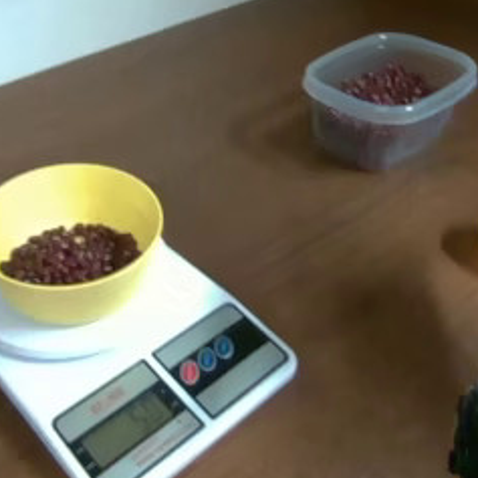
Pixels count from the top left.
In standard image coordinates, is the x value of the display greater than half the image width?
no
Sweeping sideways from the photo's centre, which direction gets you to the edge without ever passing the display, right or left?
right
